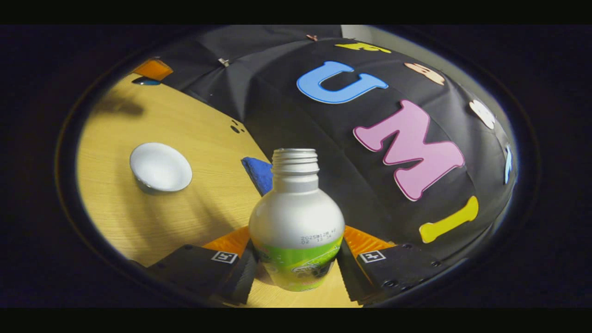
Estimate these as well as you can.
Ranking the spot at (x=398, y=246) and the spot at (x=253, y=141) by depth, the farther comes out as the spot at (x=253, y=141).
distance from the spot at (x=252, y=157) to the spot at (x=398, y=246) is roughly 46.8 centimetres
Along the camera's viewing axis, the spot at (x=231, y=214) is 21.3 centimetres out.
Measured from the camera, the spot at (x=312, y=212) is 8.5 centimetres away.
